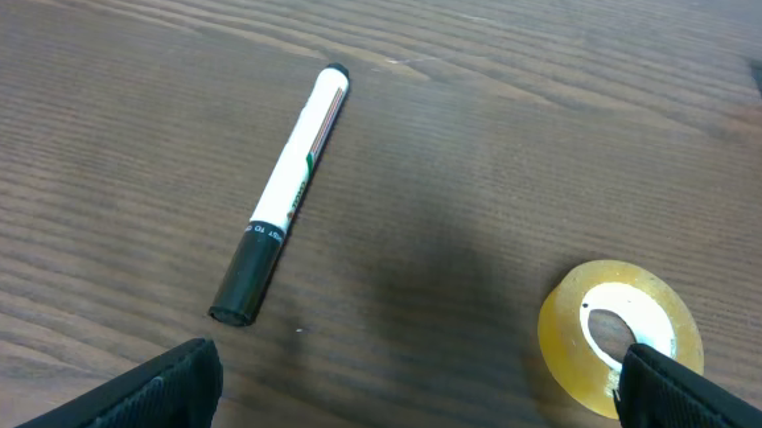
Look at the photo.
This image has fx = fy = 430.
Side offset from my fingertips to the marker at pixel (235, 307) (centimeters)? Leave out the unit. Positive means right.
-6.5
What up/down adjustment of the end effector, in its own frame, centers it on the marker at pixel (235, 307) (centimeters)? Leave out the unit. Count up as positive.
-2.6
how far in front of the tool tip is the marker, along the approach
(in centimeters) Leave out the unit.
5.3
